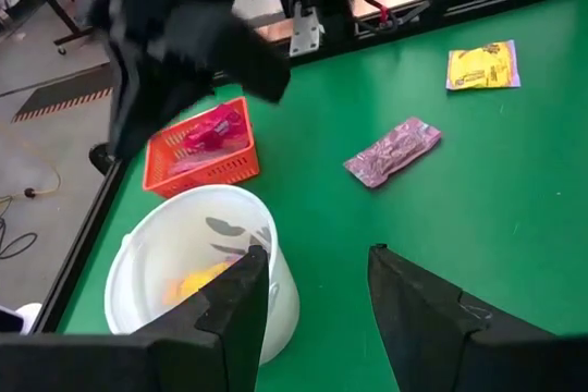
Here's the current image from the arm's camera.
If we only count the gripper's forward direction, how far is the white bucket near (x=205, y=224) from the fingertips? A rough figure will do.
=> 22 cm forward.
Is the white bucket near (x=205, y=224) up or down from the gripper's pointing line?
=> It's down in the gripper's frame.
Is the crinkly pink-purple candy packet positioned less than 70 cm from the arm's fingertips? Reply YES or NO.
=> YES
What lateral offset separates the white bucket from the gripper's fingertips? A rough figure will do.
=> 9 cm left, roughly.
